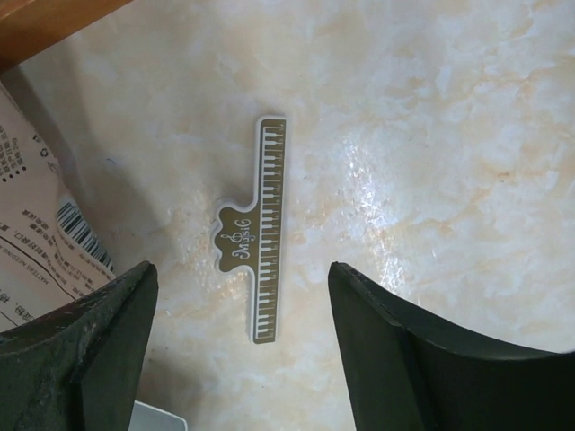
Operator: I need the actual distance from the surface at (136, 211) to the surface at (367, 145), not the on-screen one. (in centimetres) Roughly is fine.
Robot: 15 cm.
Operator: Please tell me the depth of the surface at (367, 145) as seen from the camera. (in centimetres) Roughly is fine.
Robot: 24 cm.
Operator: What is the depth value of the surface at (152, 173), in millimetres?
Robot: 244 mm.
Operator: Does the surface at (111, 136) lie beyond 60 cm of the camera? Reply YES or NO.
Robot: NO.
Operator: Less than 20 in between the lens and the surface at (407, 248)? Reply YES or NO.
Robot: YES.
